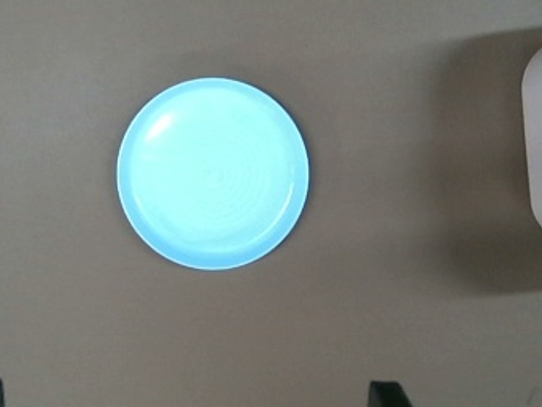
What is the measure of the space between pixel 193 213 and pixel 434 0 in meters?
0.312

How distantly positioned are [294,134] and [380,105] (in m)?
0.090

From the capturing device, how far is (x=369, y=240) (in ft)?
2.046

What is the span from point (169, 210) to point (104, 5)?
211 millimetres

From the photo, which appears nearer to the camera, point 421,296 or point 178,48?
point 178,48

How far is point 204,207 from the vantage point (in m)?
0.607

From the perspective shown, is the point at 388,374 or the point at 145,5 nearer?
the point at 145,5

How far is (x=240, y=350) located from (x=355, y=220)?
175mm

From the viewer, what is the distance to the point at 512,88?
612 mm

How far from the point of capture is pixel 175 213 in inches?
23.88

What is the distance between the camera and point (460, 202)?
24.53 inches

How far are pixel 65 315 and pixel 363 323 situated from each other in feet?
0.990

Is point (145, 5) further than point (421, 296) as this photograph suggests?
No

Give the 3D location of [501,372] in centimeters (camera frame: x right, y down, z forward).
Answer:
(23.2, 17.1, 64.6)

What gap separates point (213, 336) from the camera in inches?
24.73

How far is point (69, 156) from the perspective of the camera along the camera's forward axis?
1.968 ft

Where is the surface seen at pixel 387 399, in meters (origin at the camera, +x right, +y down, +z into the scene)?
(0.026, 0.044, 0.142)

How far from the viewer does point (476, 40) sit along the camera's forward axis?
60.5 centimetres

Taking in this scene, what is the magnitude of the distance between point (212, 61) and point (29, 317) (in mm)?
319

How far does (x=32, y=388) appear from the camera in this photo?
62.6cm

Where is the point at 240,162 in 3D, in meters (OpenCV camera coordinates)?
(-0.030, -0.040, 0.602)
